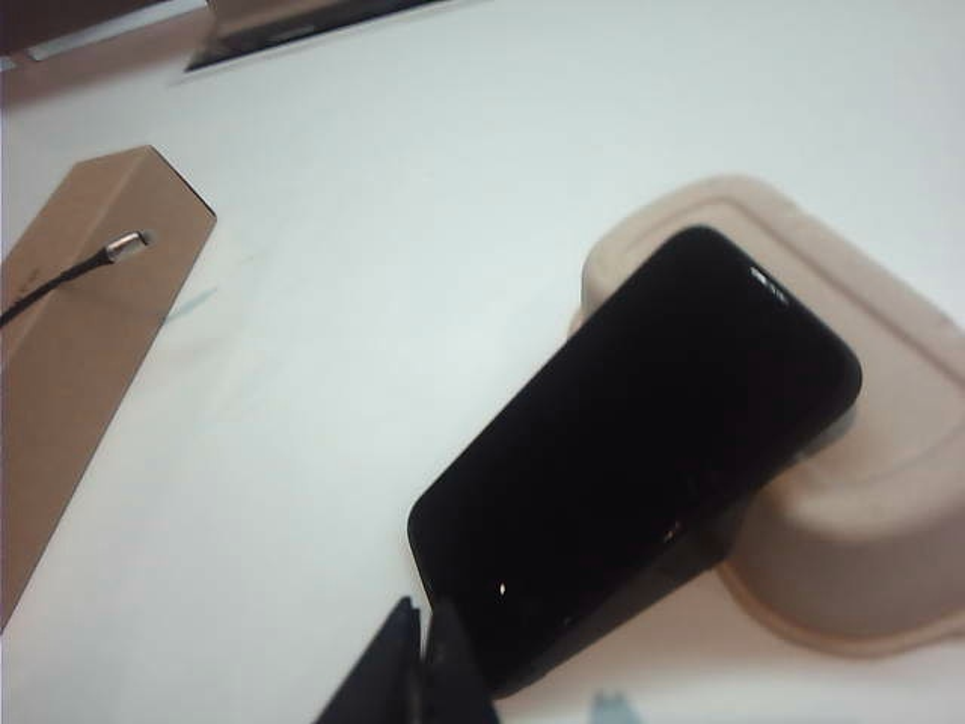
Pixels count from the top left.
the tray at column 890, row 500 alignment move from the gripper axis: right: 11.2 cm; down: 4.4 cm
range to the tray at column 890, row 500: 18.0 cm
